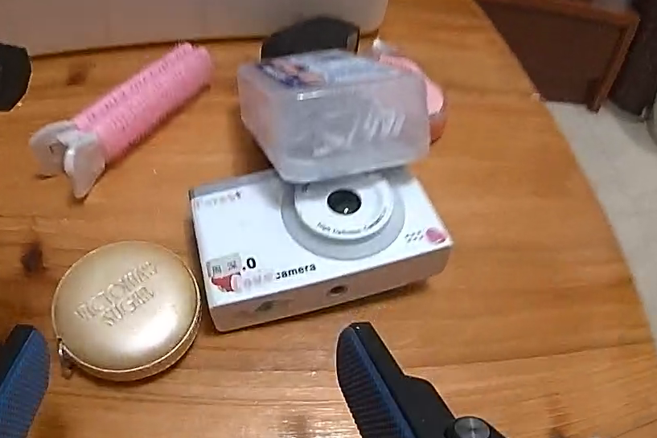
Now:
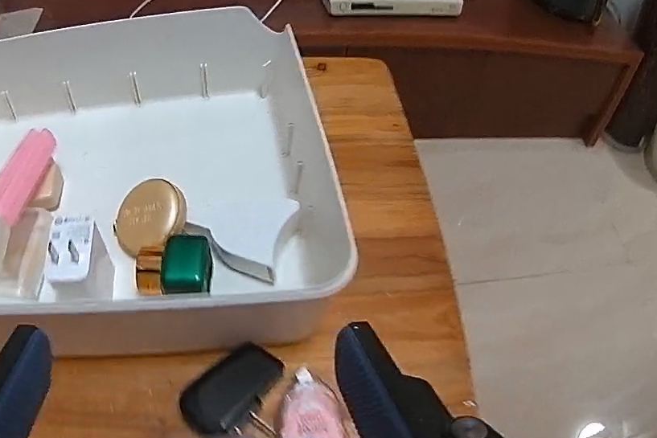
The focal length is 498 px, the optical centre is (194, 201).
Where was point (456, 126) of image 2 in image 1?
hidden
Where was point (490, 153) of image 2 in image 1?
hidden
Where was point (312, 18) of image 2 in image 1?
out of view
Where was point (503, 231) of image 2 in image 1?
hidden
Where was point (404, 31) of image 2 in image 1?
out of view
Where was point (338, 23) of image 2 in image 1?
out of view
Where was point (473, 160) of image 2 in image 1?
hidden
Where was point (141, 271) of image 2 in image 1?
out of view
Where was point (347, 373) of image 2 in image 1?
on the gripper
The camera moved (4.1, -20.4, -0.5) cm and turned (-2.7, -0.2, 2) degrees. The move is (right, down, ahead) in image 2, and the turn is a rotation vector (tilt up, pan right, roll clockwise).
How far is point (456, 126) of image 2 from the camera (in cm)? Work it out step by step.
Same point in image 1: hidden, so can't triangulate
Estimated depth: about 114.4 cm
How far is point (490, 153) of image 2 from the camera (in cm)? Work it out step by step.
Same point in image 1: hidden, so can't triangulate
Estimated depth: about 116.0 cm
